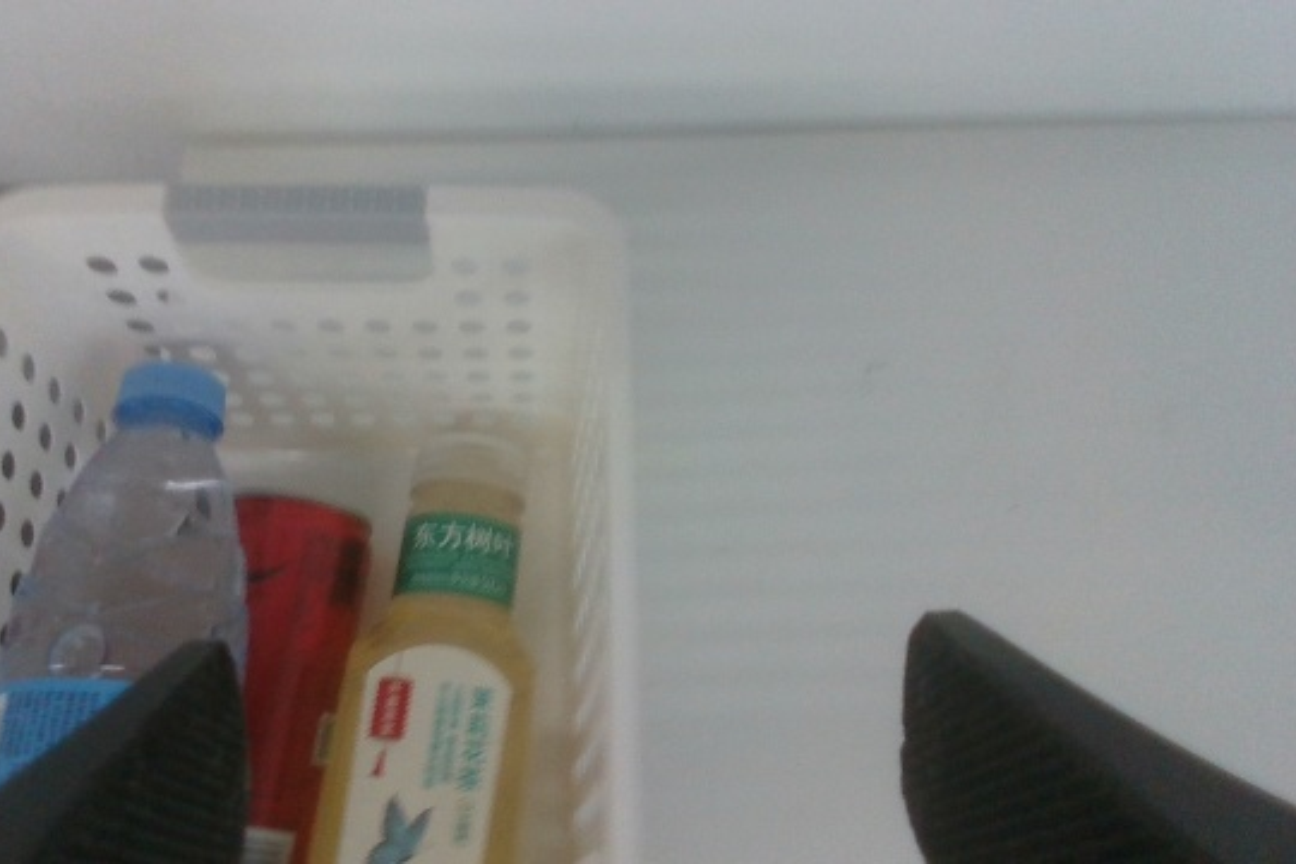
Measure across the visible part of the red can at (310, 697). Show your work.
Physical size ≈ 9.9 cm
Opposite edges: (301, 500), (315, 804)
Size in the image = √((315 - 301)² + (804 - 500)²) = 304 px
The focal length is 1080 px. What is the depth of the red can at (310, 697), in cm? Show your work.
Depth = focal length × physical size / size in the image = 1080 × 9.9 / 304 = 35.2 cm
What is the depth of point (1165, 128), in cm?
48.8
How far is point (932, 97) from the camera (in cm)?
47.0
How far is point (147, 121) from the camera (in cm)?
47.3
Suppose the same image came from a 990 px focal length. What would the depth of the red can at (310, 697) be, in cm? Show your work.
Depth = focal length × physical size / size in the image = 990 × 9.9 / 304 = 32.2 cm
